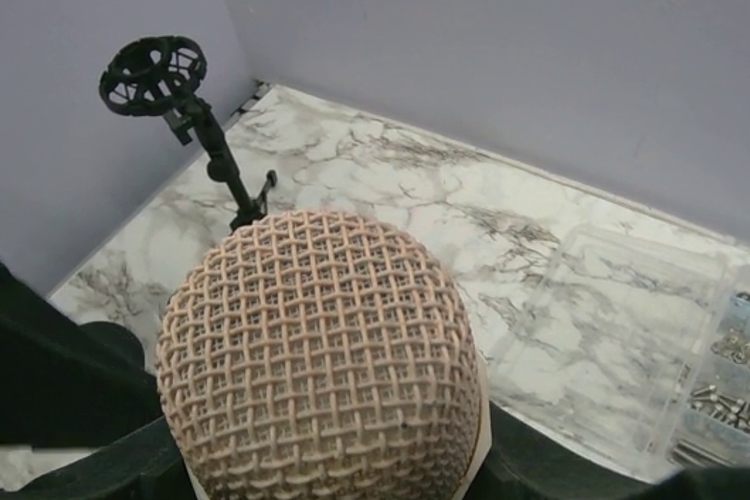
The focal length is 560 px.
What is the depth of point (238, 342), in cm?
7.3
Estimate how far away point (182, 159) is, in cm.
72.4
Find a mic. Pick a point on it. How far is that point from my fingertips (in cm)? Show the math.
Where the fingertips would meet: pixel (343, 375), depth ≈ 14.9 cm
Mic: pixel (321, 385), depth ≈ 7.0 cm
Ahead = object depth - fingertip depth = 7.0 - 14.9 = -7.9 cm
Right of the fingertips ≈ 0.0 cm
Down from the fingertips ≈ -0.9 cm
Straight-line distance = √(ahead² + right² + down²) = √((-7.9)² + 0.0² + (-0.9)²) = 8.0 cm
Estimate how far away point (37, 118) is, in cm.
56.1
